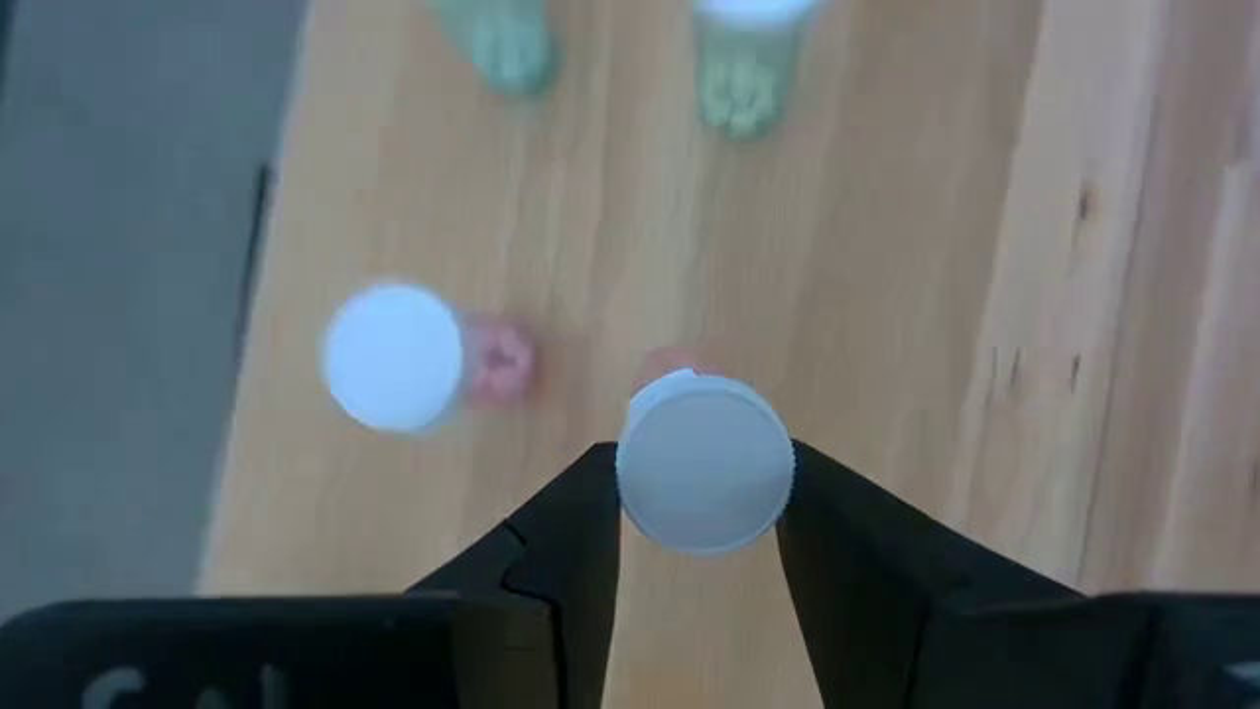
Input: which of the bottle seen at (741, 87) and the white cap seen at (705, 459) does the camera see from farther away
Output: Farther: the bottle
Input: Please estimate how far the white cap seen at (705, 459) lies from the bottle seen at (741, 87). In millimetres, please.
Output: 112 mm or so.
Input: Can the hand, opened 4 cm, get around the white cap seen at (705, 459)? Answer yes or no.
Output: Yes.
